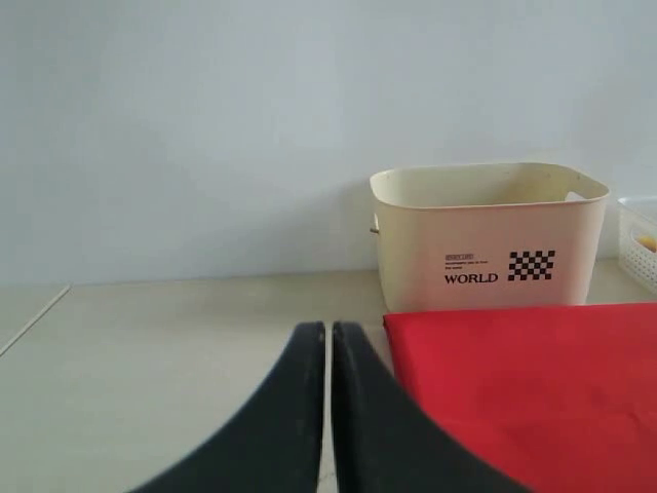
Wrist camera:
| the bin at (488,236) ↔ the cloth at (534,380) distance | 5.9 in |
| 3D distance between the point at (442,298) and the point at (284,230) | 9.6 in |
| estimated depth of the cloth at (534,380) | 17.5 in |
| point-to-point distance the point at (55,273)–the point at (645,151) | 32.0 in |
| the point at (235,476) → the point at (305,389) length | 1.0 in |
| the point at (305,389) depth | 3.3 in |
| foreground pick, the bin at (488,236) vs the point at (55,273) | the bin at (488,236) |
